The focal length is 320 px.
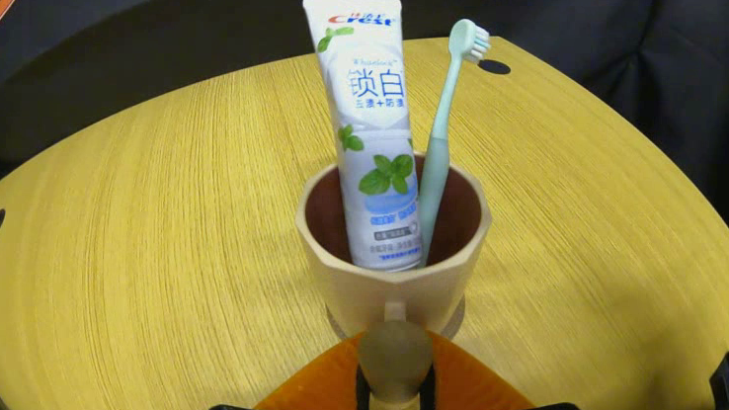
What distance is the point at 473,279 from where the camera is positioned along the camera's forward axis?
276 mm

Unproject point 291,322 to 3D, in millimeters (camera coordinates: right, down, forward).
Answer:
(-65, 115, 253)

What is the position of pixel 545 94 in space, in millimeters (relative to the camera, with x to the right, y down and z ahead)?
(335, -242, 491)

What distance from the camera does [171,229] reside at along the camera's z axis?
307mm

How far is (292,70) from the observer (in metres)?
0.515

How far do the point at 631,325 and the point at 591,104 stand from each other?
507 mm

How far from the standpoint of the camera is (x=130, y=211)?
12.61 inches

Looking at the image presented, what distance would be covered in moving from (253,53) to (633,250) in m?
0.697

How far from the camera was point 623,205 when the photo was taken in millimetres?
334

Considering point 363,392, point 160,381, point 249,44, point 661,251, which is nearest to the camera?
point 363,392

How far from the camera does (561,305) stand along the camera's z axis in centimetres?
25.5

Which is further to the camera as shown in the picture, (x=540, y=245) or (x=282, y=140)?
(x=282, y=140)

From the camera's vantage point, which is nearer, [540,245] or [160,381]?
[160,381]

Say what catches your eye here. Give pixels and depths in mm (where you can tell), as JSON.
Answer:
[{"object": "pale green toothbrush", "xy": [443, 134]}, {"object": "beige cup", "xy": [391, 283], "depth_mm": 122}, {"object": "white toothpaste tube", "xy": [369, 134], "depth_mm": 135}, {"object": "thin round coaster", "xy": [456, 320]}, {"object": "wooden table", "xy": [144, 243], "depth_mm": 294}]

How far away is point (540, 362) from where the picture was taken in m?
0.222

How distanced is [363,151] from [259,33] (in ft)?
1.598

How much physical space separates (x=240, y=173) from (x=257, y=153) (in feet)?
0.128

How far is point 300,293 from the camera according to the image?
0.269 m
